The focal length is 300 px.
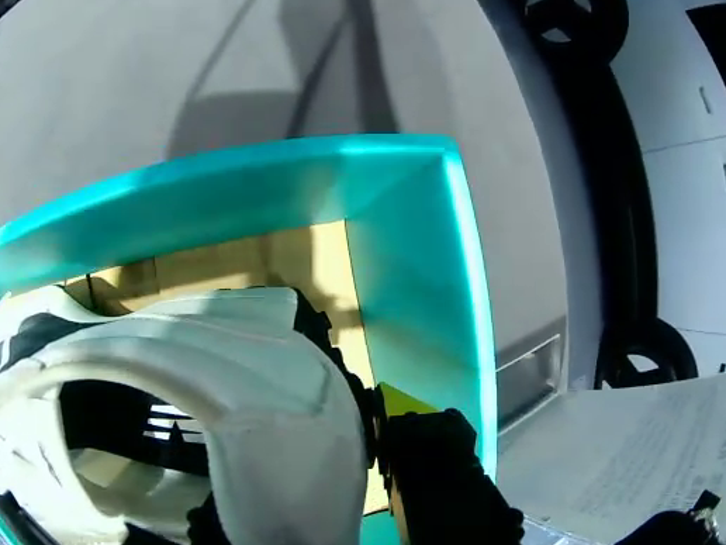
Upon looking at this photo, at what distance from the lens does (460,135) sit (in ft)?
0.88

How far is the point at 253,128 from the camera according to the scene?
205 mm

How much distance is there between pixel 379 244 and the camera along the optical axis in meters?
0.17

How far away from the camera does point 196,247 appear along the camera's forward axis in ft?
0.62

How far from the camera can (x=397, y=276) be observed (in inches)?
6.11

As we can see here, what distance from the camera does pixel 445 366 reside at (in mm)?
124

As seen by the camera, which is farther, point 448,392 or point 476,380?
point 448,392

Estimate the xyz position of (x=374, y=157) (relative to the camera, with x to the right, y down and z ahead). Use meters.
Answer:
(0.004, -0.038, 0.092)

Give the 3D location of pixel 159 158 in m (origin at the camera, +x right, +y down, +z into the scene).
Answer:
(-0.159, -0.090, 0.181)

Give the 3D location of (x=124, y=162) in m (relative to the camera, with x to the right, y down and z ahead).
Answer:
(-0.192, -0.089, 0.170)

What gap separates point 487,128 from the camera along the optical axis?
0.919 ft

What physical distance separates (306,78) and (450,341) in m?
0.24

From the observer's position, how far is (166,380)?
69 mm

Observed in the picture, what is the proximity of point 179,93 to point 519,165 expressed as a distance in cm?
35.6

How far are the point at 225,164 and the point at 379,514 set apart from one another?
0.31 meters

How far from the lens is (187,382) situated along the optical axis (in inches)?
2.71

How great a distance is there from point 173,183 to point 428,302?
0.11 metres

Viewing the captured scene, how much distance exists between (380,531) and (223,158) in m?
0.31

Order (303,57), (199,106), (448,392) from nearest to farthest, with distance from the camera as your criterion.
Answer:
(448,392)
(199,106)
(303,57)

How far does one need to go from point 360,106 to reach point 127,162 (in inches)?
8.09

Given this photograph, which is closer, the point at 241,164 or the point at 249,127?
the point at 241,164

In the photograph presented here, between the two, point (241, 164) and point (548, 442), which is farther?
point (548, 442)

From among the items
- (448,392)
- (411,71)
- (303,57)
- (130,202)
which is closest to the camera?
(130,202)
